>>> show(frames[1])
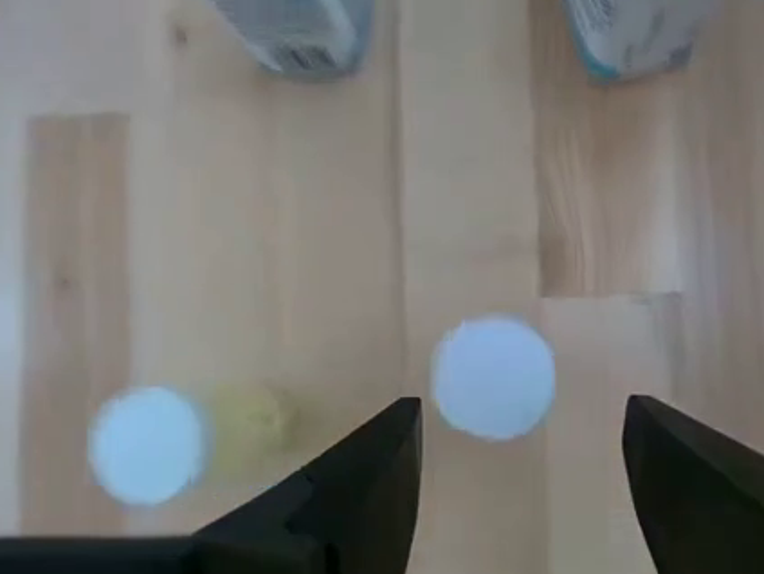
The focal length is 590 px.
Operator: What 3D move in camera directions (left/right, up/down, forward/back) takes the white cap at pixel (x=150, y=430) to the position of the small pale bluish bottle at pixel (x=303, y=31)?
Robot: right 2.2 cm, up 10.7 cm, forward 3.9 cm
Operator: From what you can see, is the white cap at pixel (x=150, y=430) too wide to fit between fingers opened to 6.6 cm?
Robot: no
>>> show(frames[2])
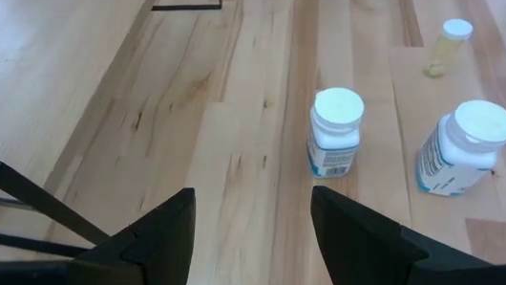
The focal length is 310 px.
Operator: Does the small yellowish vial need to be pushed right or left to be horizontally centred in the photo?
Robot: left
